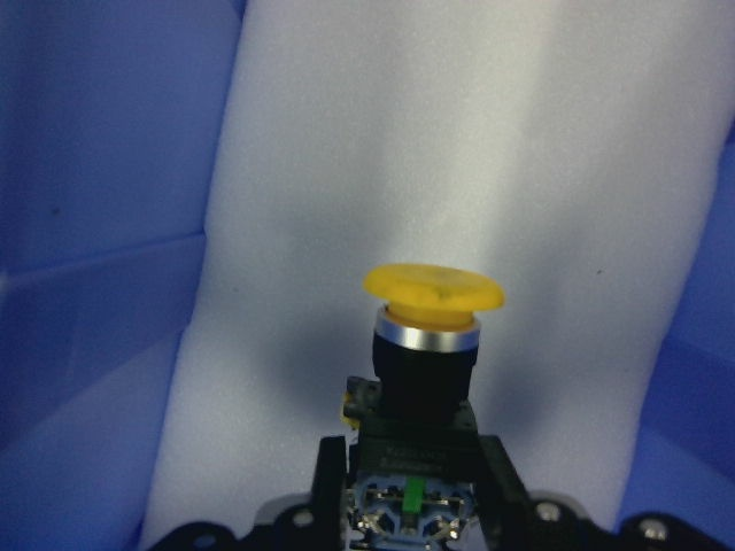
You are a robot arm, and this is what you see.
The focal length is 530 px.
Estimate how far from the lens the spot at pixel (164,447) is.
19 cm
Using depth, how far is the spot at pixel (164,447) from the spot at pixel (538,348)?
14 cm
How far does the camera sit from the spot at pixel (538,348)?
20 cm
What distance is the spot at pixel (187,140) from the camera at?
15 cm
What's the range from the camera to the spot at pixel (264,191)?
18 cm
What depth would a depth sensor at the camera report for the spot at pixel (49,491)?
11 cm
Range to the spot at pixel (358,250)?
19 cm
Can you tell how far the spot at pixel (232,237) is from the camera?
18 cm
